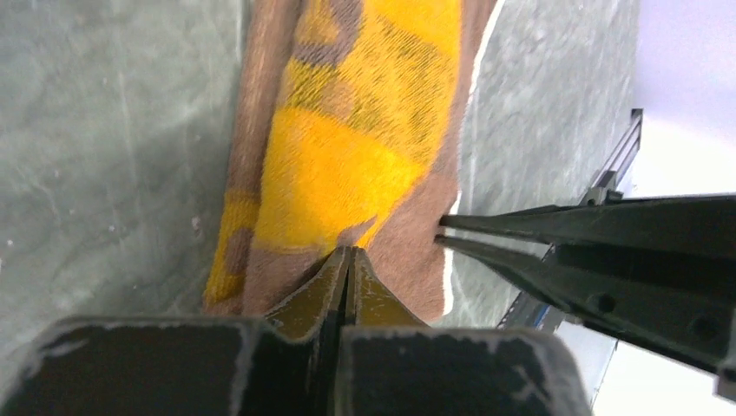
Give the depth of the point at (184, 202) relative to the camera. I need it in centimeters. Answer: 11.6 centimeters
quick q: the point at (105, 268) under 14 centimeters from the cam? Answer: Yes
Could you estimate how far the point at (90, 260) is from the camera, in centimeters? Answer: 10.0 centimeters
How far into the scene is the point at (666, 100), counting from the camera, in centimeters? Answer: 59.0 centimeters
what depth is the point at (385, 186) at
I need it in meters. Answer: 0.151 meters
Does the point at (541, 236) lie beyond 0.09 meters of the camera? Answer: Yes
